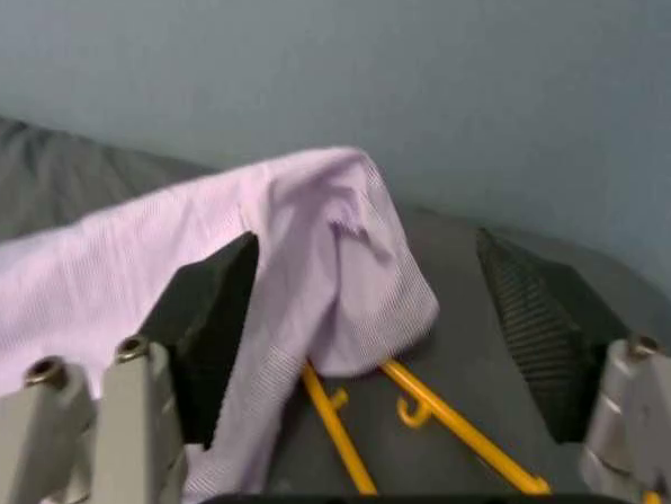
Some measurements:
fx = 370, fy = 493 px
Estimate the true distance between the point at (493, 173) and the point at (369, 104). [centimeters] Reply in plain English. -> The straight-line distance between the point at (493, 173) and the point at (369, 104) is 15.4 cm.
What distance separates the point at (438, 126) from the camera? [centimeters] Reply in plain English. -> In camera coordinates, the point at (438, 126) has a depth of 40.7 cm.
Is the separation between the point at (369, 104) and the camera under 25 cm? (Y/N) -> N
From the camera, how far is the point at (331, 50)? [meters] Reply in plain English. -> The point at (331, 50) appears at a camera distance of 0.395 m.
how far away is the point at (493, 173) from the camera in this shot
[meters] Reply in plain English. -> The distance from the camera to the point at (493, 173) is 0.418 m.
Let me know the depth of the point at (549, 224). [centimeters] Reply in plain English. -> The point at (549, 224) lies at roughly 43.1 cm from the camera.
